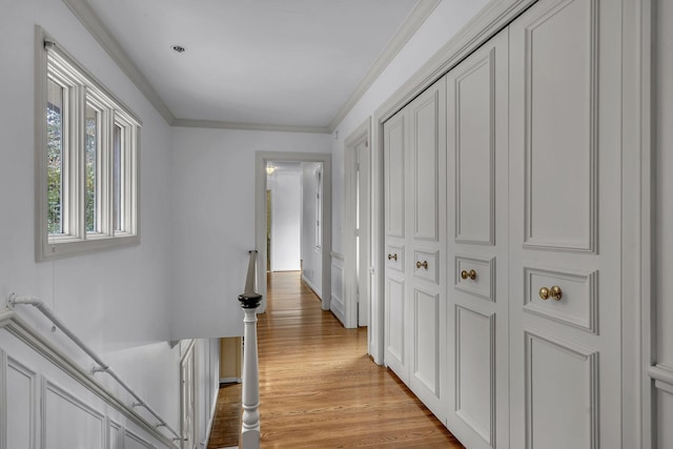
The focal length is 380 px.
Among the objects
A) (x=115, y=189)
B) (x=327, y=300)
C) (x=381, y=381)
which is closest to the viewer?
(x=381, y=381)

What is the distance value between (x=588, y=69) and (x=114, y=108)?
3.18m

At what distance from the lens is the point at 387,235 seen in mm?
2979

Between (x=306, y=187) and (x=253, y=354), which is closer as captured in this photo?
(x=253, y=354)

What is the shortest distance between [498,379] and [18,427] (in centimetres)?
204

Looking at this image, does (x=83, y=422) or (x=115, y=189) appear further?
(x=115, y=189)

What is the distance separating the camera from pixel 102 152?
9.35 feet

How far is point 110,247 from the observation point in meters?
2.77

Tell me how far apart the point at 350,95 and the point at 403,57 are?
4.20 ft

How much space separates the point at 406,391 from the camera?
2.56 meters

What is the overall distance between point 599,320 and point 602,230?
0.27 metres

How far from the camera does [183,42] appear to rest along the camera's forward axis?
2787mm

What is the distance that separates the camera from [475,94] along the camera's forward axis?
70.7 inches

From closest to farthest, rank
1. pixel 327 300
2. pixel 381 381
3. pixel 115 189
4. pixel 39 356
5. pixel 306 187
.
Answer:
pixel 39 356, pixel 381 381, pixel 115 189, pixel 327 300, pixel 306 187

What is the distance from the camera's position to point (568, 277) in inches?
49.8

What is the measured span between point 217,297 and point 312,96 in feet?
9.37

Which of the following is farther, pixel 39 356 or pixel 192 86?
pixel 192 86

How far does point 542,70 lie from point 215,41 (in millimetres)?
2281

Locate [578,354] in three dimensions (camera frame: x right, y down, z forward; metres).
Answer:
(0.78, 0.42, 1.22)

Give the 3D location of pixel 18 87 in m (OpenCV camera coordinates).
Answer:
(-1.43, -0.61, 1.69)

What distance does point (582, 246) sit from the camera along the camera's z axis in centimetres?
120

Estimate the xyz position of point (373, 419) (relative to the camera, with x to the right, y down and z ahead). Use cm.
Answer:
(22, 115, 224)

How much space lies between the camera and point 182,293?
4.88 metres
